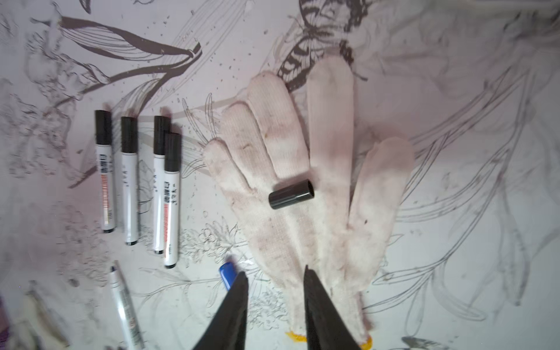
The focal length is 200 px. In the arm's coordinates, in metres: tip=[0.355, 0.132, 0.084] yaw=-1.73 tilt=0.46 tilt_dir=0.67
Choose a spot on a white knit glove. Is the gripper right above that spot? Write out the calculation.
White knit glove: pixel (327, 235)
Where the gripper would land: (305, 225)
Offset right in the image ≈ 0.018 m
Offset up in the image ≈ -0.005 m
Image right, in the arm's axes = (cos(yaw), sin(yaw)) = (cos(-1.73), sin(-1.73)) = (-0.159, -0.987)
Image up, in the arm's axes = (-sin(yaw), cos(yaw)) = (0.987, -0.159)
Move = offset right × image right + offset up × image up = 0.018 × (-0.159, -0.987) + (-0.005) × (0.987, -0.159) = (-0.008, -0.017) m
New position = tip + move = (0.355, 0.132) + (-0.008, -0.017) = (0.347, 0.115) m
Distance to move = √((-0.008)² + (-0.017)²) = 0.019 m
Lined up (within 0.02 m)? 0.019 < 0.02, so yes
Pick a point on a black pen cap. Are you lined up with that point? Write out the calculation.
Black pen cap: pixel (172, 137)
Where the gripper would land: (305, 225)
Offset right in the image ≈ -0.128 m
Offset up in the image ≈ 0.064 m
Image right, in the arm's axes = (cos(yaw), sin(yaw)) = (cos(-1.73), sin(-1.73)) = (-0.159, -0.987)
Image up, in the arm's axes = (-sin(yaw), cos(yaw)) = (0.987, -0.159)
Move = offset right × image right + offset up × image up = -0.128 × (-0.159, -0.987) + 0.064 × (0.987, -0.159) = (0.084, 0.116) m
New position = tip + move = (0.355, 0.132) + (0.084, 0.116) = (0.439, 0.248) m
Distance to move = √(0.084² + 0.116²) = 0.143 m
Lined up (within 0.02 m)? 0.143 ≥ 0.02, so no
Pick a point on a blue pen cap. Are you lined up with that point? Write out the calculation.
Blue pen cap: pixel (228, 272)
Where the gripper would land: (305, 225)
Offset right in the image ≈ -0.076 m
Offset up in the image ≈ -0.060 m
Image right, in the arm's axes = (cos(yaw), sin(yaw)) = (cos(-1.73), sin(-1.73)) = (-0.159, -0.987)
Image up, in the arm's axes = (-sin(yaw), cos(yaw)) = (0.987, -0.159)
Move = offset right × image right + offset up × image up = -0.076 × (-0.159, -0.987) + (-0.060) × (0.987, -0.159) = (-0.047, 0.085) m
New position = tip + move = (0.355, 0.132) + (-0.047, 0.085) = (0.308, 0.217) m
Distance to move = √((-0.047)² + 0.085²) = 0.097 m
Lined up (within 0.02 m)? 0.097 ≥ 0.02, so no
